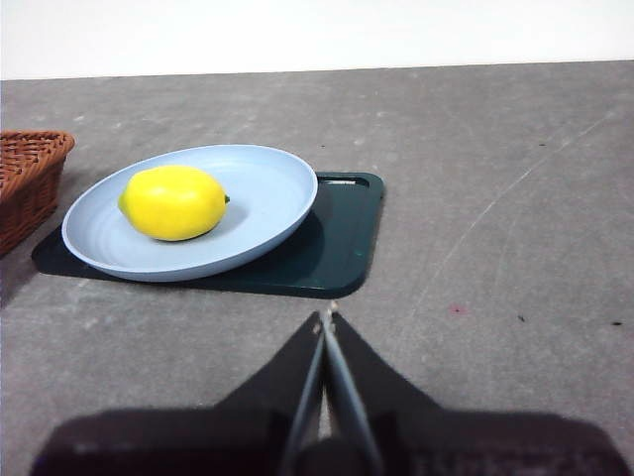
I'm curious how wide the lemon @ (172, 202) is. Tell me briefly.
About 7.6 centimetres, judging by the image.

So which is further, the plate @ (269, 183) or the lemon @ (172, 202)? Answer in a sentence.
The plate is further.

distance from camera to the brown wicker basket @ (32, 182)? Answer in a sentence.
I'd say 35.6 centimetres.

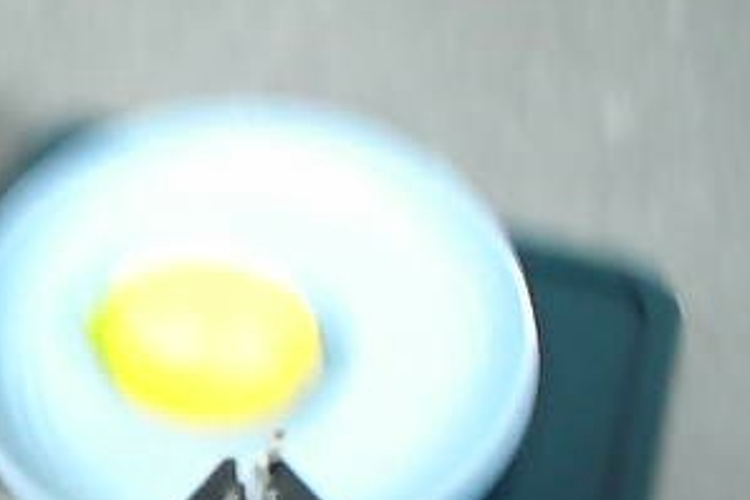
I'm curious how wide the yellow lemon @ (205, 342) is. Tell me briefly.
About 5.1 centimetres, judging by the image.

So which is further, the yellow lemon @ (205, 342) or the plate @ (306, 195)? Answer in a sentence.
The plate is further.

